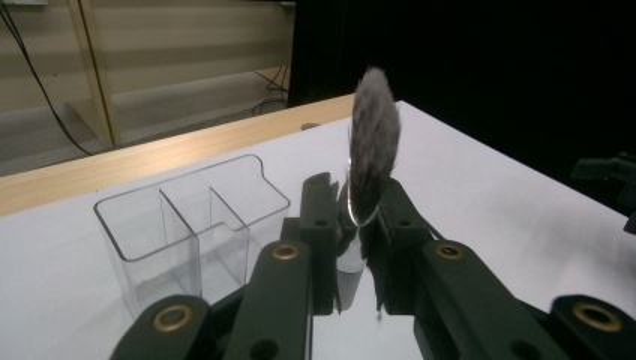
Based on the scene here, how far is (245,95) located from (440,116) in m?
1.245

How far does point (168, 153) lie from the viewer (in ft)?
1.514

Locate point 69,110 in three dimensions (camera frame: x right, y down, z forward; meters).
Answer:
(-1.115, -0.313, 1.448)

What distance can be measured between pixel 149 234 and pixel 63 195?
0.660 ft

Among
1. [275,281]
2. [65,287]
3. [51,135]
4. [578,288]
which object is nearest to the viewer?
[275,281]

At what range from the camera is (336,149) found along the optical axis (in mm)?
515

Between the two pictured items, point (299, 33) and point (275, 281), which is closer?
point (275, 281)

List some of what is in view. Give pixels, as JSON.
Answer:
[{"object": "fluffy brush", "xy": [374, 141]}]

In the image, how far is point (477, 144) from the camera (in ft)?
2.038

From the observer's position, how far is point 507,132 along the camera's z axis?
101.6cm

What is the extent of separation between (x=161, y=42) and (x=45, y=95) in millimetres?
492

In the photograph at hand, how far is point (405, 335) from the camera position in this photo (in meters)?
0.289

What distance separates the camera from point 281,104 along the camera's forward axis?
2105mm

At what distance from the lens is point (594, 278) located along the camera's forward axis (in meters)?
0.393

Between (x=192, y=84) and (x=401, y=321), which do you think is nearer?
(x=401, y=321)

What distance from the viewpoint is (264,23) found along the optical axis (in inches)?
66.76

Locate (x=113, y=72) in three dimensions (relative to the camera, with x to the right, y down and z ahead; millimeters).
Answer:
(-827, -433, 1304)

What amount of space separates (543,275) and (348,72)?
1318 millimetres
